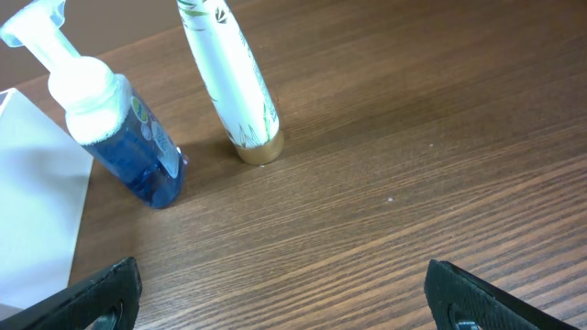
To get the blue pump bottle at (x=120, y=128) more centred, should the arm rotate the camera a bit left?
yes
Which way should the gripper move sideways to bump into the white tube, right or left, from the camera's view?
left
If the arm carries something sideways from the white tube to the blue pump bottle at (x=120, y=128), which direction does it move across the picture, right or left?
left
